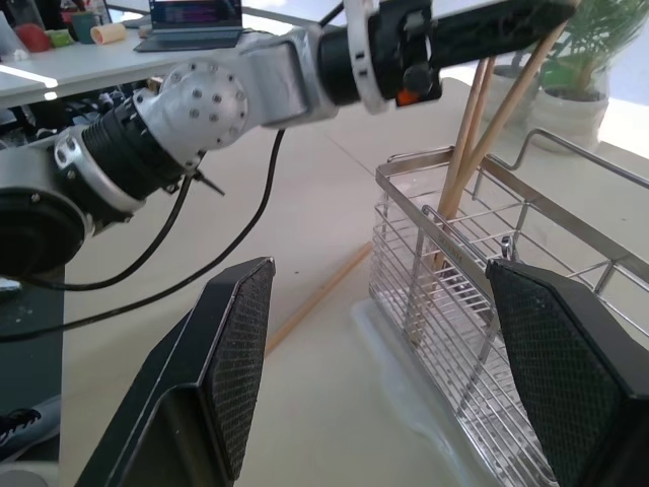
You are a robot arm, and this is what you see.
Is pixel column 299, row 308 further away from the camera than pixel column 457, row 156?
yes
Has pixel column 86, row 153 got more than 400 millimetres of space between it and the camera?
no
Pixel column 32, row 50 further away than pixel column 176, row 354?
yes
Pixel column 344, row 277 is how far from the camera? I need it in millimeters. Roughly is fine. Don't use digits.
four hundred two millimetres
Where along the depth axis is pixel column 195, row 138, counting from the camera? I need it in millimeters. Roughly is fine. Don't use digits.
two hundred fifty-two millimetres
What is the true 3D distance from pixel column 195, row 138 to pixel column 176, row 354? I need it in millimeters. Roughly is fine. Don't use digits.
two hundred fourteen millimetres
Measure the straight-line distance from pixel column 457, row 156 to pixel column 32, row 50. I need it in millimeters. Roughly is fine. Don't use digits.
one thousand three hundred seventy-one millimetres
